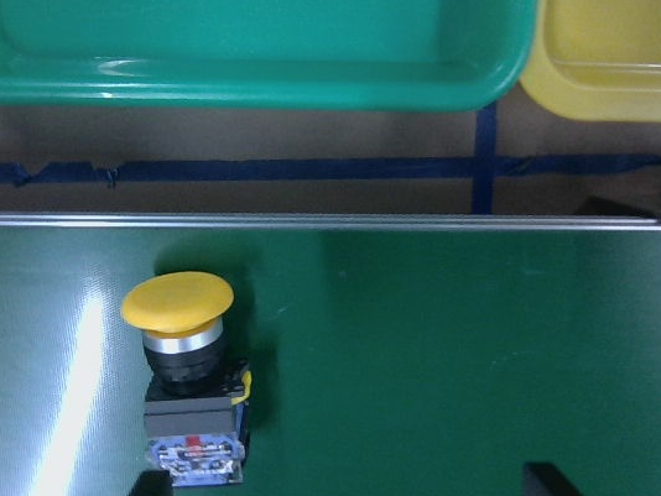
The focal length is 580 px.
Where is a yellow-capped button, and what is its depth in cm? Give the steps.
Location: (170, 303)
Opposite edges: (121, 308), (233, 297)
Size in pixels = √((233 − 121)² + (308 − 297)²) = 113 px
Actual size ≈ 4.0 cm
Distance from the camera = focal length × actual size ÷ size in pixels = 580 × 4.0 ÷ 113 = 20.5 cm
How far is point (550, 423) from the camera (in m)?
0.24
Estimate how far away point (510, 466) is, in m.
0.24
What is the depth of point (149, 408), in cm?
20.3
